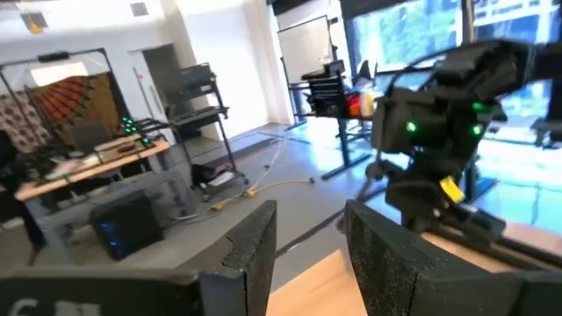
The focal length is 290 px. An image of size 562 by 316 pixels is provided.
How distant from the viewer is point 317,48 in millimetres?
3992

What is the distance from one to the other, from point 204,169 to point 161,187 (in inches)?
25.46

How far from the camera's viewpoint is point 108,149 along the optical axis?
2.935 meters

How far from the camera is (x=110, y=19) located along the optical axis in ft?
14.617

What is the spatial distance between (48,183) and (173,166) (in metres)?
1.109

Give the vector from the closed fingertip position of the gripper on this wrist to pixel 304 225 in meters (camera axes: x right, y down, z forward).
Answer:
(0.174, 0.557, 2.421)

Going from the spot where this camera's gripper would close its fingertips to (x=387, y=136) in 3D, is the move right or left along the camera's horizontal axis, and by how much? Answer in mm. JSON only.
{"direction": "right", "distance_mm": 108}

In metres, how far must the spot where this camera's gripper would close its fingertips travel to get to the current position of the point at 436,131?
0.271

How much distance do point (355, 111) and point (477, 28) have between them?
67.49 inches

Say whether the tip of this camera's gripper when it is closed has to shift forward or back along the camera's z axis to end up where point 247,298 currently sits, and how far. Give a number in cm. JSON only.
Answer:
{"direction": "back", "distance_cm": 5.0}

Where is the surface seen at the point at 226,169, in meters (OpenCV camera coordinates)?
(-0.762, 0.127, 3.837)

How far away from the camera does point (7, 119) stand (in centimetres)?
281.1

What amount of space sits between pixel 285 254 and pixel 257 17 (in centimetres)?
420.5

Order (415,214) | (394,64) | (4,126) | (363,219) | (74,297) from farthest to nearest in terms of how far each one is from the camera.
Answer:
(394,64) → (4,126) → (415,214) → (363,219) → (74,297)

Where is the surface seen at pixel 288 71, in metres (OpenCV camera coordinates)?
(0.079, -1.430, 4.565)

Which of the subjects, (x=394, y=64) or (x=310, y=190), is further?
(x=394, y=64)

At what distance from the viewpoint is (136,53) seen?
471.4 centimetres

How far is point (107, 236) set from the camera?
8.826 ft

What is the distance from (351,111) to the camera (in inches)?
97.63

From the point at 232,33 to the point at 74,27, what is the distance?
2375 millimetres

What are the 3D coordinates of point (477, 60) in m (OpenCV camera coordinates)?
(0.210, -0.109, 0.304)

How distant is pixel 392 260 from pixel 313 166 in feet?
11.751

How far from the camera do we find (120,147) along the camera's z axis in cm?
294.1

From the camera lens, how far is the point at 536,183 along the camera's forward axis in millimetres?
2186

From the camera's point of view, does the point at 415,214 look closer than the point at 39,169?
Yes

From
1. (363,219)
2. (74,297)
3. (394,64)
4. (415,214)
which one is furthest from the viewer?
(394,64)
